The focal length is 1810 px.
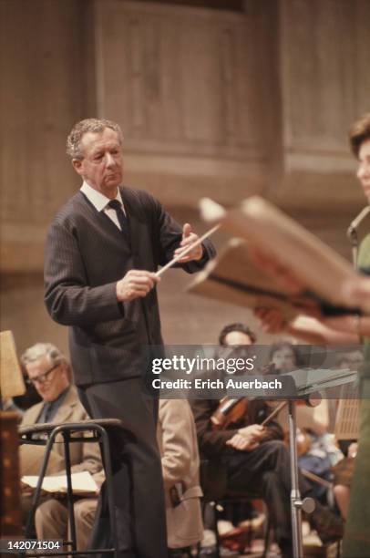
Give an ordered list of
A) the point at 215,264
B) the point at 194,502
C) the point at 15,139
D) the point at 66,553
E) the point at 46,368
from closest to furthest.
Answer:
the point at 215,264 → the point at 66,553 → the point at 194,502 → the point at 46,368 → the point at 15,139

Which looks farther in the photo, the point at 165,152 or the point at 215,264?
the point at 165,152

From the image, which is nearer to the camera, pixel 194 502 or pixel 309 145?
pixel 194 502

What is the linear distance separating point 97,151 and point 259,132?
10260mm

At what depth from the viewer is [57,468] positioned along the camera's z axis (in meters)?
8.95

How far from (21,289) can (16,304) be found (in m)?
0.15

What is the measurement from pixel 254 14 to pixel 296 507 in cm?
1072

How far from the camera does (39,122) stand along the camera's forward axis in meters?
15.5

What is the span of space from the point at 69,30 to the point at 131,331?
413 inches

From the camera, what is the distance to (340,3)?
16.4 metres

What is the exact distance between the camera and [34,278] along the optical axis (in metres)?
16.3

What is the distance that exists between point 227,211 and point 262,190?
43.1 feet

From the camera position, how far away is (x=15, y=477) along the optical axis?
4051 mm

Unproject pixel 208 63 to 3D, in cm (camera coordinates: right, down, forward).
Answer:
(20, -190, 1592)

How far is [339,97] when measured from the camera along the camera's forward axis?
53.1 ft

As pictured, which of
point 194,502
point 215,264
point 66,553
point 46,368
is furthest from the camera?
point 46,368

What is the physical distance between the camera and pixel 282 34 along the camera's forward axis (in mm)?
15766

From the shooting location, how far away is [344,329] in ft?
12.4

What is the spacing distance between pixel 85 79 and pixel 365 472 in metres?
11.9

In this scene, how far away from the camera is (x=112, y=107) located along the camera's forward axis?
1512 centimetres

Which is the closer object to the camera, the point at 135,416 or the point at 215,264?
the point at 215,264

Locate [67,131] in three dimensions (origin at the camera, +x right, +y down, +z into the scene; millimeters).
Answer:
(-1024, -1288, 15828)

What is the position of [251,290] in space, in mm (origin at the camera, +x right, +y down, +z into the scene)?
(140, 24, 3787)
